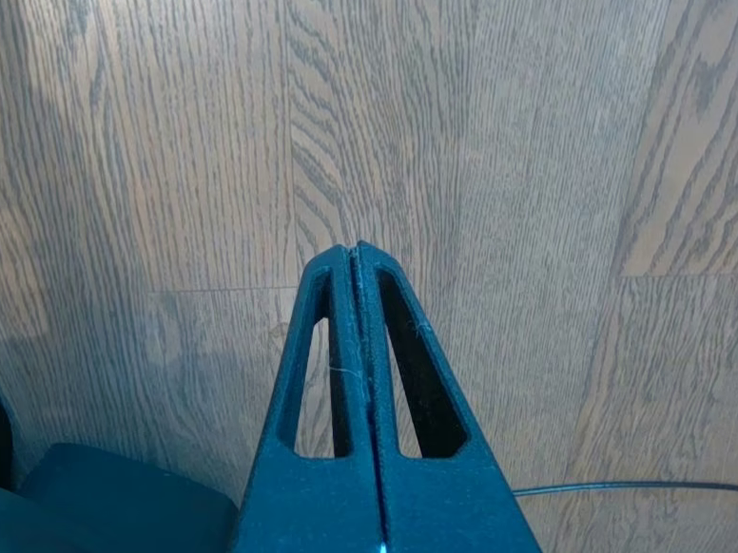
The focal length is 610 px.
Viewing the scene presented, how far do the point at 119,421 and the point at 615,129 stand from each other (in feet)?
1.561

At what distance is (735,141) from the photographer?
47.0 centimetres

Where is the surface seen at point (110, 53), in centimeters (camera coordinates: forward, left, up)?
(40.4, 17.7, 15.2)

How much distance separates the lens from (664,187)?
478mm

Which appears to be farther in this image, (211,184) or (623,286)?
(623,286)

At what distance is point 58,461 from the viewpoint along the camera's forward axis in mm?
471

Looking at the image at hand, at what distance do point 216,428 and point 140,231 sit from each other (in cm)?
20.0

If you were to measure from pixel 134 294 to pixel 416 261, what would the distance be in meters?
0.230

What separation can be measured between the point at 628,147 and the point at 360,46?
0.675ft

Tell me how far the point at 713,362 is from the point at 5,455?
2.013ft

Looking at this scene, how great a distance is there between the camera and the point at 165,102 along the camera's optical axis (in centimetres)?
42.1

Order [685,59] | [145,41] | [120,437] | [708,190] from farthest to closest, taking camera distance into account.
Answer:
[120,437] > [708,190] > [685,59] > [145,41]

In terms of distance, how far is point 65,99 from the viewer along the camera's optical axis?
414mm

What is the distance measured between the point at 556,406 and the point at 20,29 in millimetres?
517

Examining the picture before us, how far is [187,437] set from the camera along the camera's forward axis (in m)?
0.552

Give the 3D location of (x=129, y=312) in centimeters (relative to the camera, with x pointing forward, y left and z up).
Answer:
(49.1, 20.0, -3.0)

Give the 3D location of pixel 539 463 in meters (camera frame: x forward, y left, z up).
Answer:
(0.589, -0.158, -0.176)

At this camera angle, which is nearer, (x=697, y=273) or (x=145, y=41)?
(x=145, y=41)

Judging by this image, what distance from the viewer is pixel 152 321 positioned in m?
0.496

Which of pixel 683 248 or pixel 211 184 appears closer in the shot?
pixel 211 184

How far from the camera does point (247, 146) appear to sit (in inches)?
17.32

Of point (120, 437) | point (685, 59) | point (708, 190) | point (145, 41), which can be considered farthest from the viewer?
point (120, 437)

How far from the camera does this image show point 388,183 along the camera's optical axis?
0.460 m
